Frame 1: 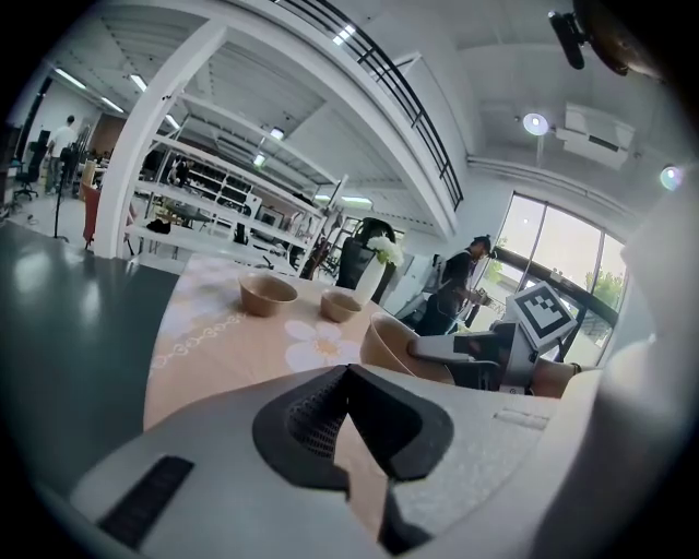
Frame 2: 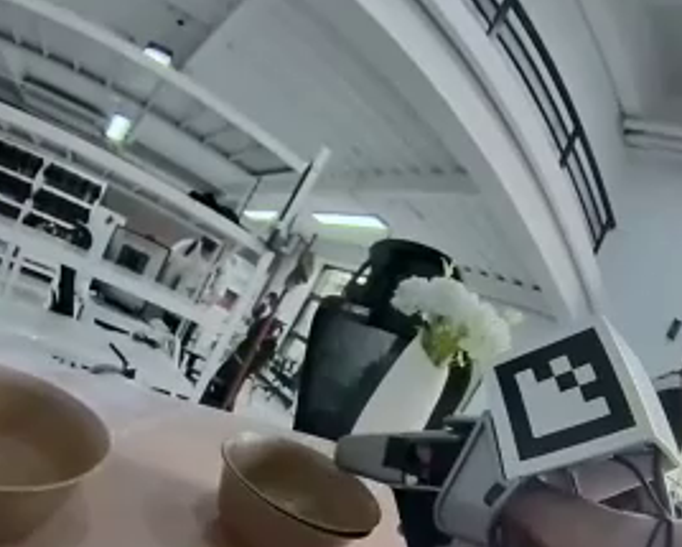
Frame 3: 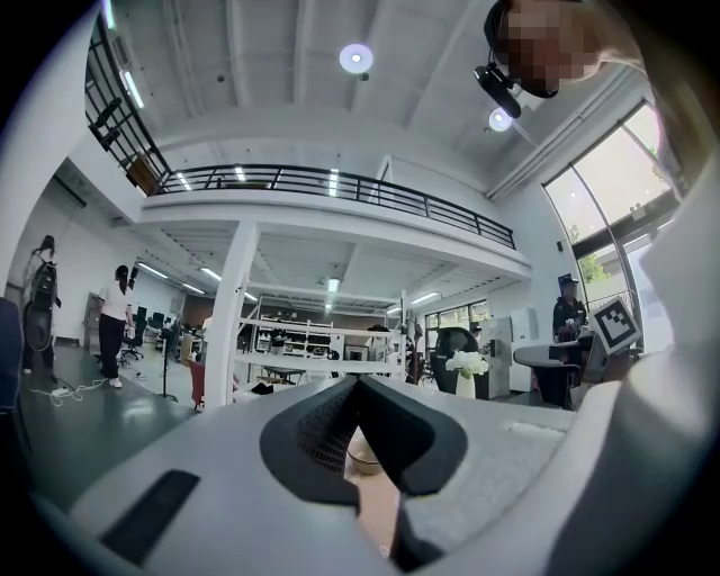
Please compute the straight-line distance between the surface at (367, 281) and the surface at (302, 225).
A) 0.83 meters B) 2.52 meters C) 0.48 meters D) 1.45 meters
B)
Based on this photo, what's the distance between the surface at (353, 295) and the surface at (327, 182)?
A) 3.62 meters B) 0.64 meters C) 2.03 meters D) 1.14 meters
C)
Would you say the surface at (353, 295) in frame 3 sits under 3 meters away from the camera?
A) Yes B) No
A)
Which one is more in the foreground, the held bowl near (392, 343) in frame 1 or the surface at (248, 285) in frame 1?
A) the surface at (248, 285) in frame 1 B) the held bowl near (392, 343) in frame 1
B)
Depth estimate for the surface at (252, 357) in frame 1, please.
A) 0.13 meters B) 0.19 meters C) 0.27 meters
B)
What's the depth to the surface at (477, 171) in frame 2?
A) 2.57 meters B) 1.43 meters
A)
